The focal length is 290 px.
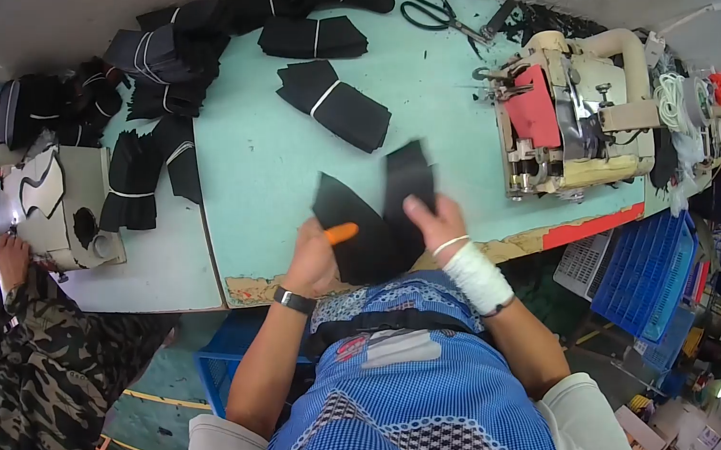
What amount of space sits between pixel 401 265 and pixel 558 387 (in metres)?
0.287

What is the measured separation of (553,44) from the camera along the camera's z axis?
0.312 m

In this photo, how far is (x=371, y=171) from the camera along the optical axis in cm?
44.0

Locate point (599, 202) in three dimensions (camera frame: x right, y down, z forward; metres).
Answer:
(0.564, -0.046, 0.519)

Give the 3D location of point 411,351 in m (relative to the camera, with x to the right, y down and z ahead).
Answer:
(0.055, 0.136, 0.292)

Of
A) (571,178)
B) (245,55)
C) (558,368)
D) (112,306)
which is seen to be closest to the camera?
(558,368)

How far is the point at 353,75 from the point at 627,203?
2.441 ft

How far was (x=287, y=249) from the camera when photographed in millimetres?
464

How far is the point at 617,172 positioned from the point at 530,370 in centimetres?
36.7

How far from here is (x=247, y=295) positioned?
0.472 meters

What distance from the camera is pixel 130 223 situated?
370 millimetres

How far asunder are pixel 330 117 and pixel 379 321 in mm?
278

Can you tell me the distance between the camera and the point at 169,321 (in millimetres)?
723

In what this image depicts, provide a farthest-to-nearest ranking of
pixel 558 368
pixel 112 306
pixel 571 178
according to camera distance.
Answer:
1. pixel 112 306
2. pixel 571 178
3. pixel 558 368

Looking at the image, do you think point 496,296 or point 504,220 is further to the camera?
point 504,220

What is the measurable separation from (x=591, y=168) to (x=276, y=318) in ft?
1.677

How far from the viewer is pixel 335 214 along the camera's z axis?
400 millimetres

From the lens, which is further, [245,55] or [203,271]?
[203,271]

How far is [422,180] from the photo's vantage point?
1.252ft

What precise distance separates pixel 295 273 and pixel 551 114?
0.425 meters

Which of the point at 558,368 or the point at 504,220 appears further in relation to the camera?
the point at 504,220

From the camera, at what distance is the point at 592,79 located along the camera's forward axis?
0.324 meters

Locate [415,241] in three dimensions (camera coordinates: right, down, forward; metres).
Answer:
(0.081, 0.024, 0.431)
